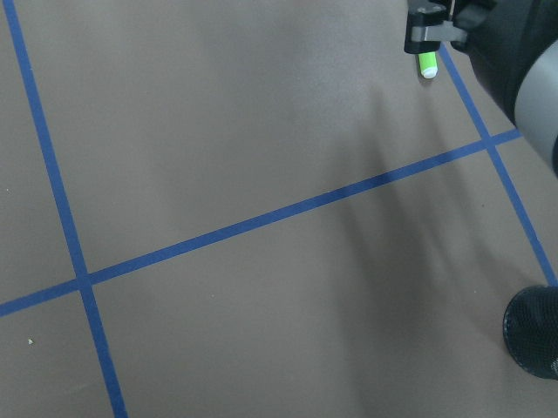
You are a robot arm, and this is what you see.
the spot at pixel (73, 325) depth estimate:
34 cm
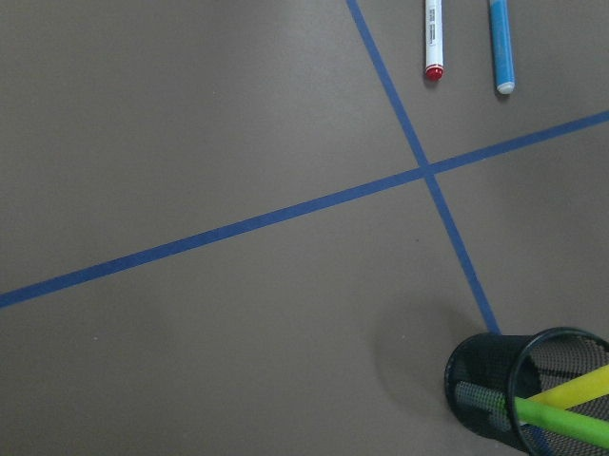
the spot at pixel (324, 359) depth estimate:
35 cm
